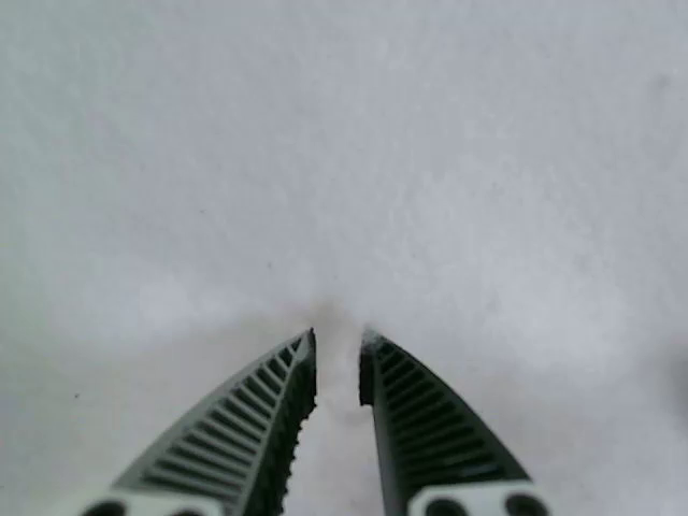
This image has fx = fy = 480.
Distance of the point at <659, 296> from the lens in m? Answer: approximately 0.139 m
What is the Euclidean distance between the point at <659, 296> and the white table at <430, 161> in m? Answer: approximately 0.076 m
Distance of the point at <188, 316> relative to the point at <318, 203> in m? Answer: approximately 0.049 m
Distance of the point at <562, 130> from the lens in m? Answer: approximately 0.130 m
